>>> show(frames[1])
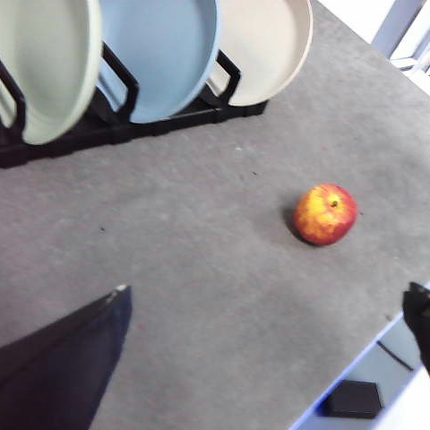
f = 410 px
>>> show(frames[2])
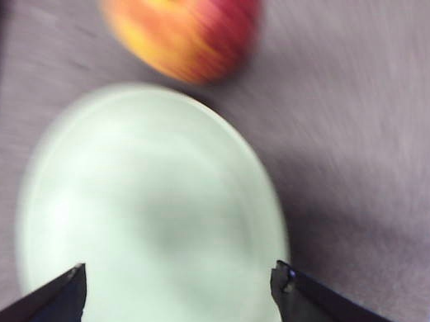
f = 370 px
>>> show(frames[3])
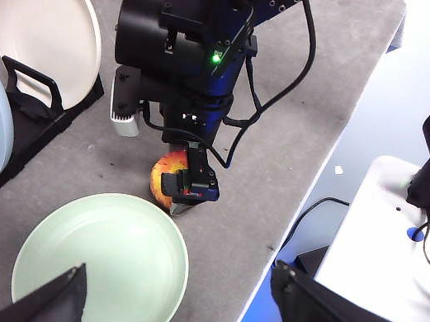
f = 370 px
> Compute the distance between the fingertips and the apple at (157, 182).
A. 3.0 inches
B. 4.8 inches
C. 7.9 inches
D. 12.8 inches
D
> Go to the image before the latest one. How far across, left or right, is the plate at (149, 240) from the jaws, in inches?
0.8 inches left
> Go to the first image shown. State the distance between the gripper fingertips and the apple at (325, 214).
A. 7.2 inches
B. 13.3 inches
B
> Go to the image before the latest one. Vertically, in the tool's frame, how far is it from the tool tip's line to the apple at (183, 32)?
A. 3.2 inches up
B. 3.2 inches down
A
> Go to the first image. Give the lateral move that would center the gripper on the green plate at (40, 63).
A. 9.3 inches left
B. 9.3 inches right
A
